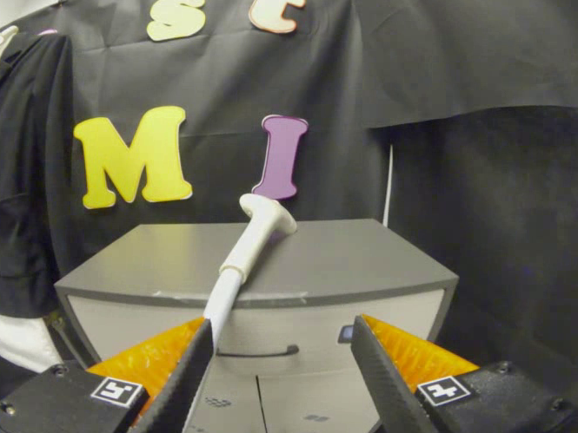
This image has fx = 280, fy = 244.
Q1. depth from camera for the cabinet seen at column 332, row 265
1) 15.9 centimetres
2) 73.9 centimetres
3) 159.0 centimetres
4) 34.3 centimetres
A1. 4)

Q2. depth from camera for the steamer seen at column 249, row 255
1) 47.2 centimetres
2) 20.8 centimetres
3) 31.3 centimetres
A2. 3)

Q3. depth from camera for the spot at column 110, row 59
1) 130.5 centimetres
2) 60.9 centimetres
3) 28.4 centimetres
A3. 2)

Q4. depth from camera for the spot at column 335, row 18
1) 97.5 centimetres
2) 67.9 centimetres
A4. 2)

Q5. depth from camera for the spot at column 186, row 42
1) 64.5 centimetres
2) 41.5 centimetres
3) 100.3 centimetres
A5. 1)

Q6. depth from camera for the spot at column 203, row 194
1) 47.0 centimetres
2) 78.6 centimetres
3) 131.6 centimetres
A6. 2)

